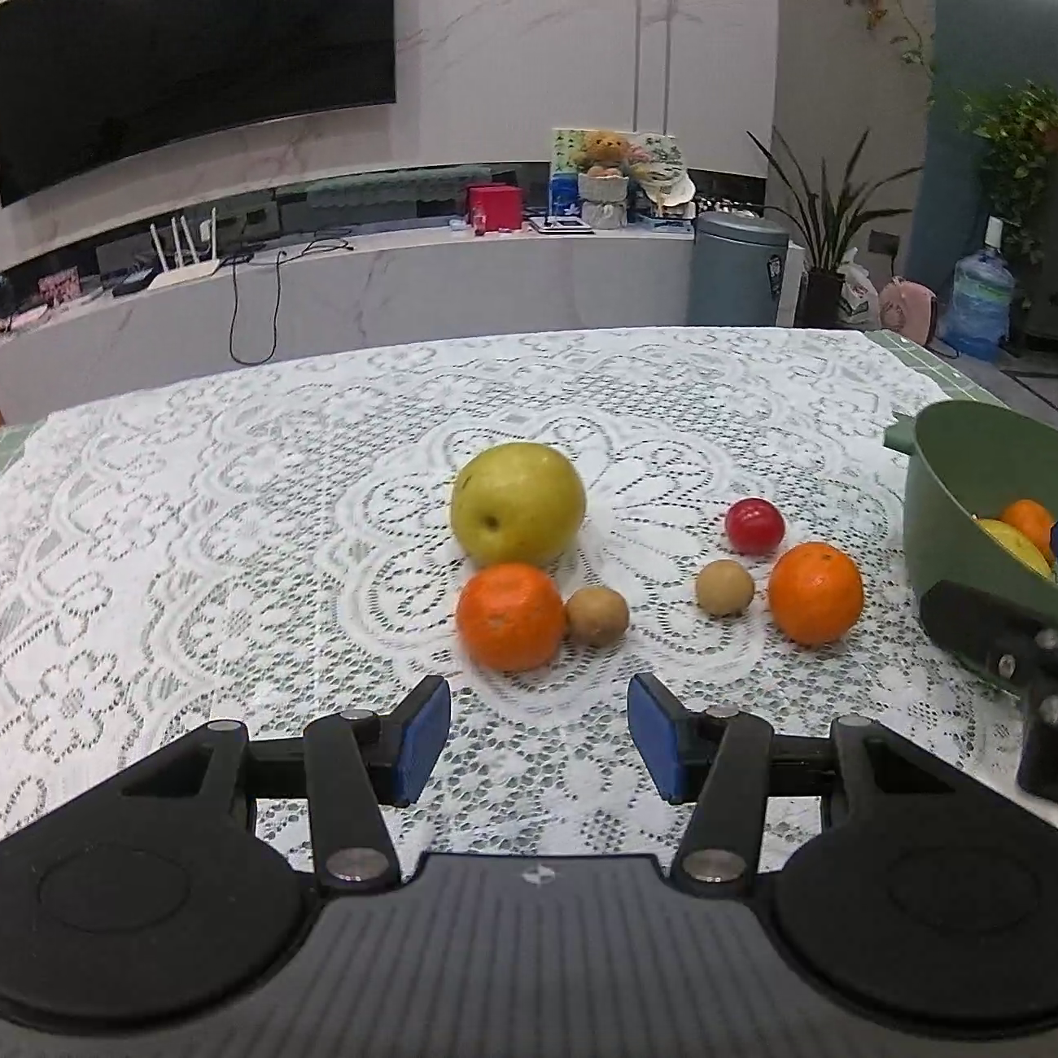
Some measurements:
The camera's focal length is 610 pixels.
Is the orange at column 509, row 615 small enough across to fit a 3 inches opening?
yes
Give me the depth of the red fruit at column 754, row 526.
29.2 centimeters
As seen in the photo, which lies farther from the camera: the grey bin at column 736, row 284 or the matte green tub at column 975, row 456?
the grey bin
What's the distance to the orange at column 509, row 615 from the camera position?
22.8 centimeters
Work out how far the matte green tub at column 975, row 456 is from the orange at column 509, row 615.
29.9 centimeters
